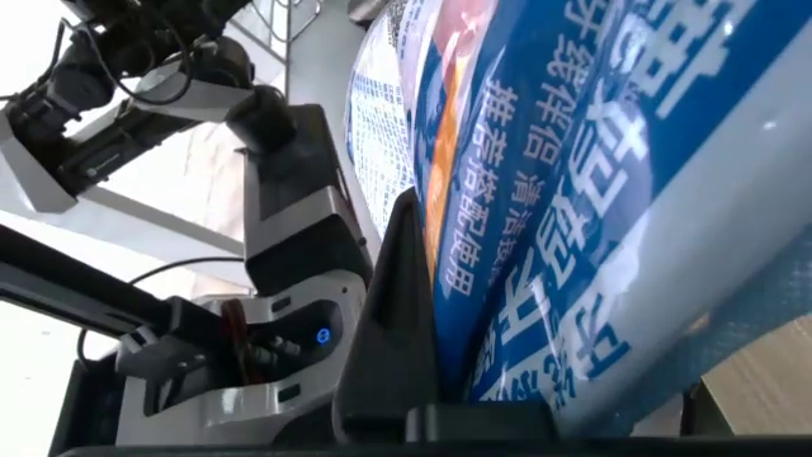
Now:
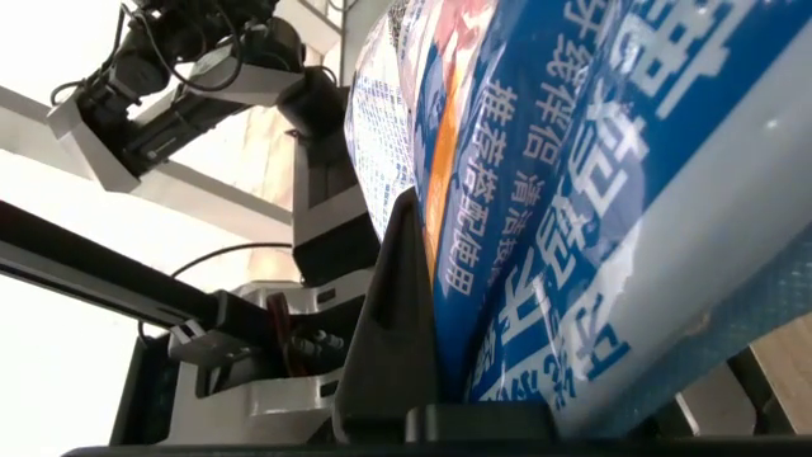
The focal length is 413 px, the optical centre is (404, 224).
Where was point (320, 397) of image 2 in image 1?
[278, 403]
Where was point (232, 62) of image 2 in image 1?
[181, 78]
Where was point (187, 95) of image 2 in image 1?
[131, 111]
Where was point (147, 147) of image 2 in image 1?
[87, 165]
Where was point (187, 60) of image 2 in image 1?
[132, 75]
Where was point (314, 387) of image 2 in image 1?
[271, 394]
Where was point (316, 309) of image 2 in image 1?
[271, 317]
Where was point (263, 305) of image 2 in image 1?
[217, 312]
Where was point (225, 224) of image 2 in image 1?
[165, 255]
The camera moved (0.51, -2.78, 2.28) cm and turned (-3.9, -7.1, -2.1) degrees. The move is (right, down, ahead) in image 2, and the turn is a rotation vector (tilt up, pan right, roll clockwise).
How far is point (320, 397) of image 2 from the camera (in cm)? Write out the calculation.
Same point in image 1: (278, 403)
Lens distortion: small
With the camera's turn undone = (278, 403) rotated by (3.9, 7.1, 2.1) degrees = (329, 362)
Parallax in y = 362 - 397 = -35 px
Pixels from centre = 362 - 224 = 138 px
Depth = (focal length × move down - pixels from centre × move ahead) / parallax = (413 × (-2.78) - 138 × 2.28) / (-35) = (-1148.14 - 314.64) / (-35) = -1462.78 / (-35) = 41.8 cm
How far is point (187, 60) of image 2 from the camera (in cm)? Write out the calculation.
Same point in image 1: (132, 75)
Lens distortion: small
With the camera's turn undone = (132, 75) rotated by (3.9, 7.1, 2.1) degrees = (200, 45)
Parallax in y = 45 - 60 = -15 px
Pixels from centre = 45 - 224 = -179 px
Depth = (focal length × move down - pixels from centre × move ahead) / parallax = (413 × (-2.78) - (-179) × 2.28) / (-15) = (-1148.14 - (-408.12)) / (-15) = -740.02 / (-15) = 49.3 cm
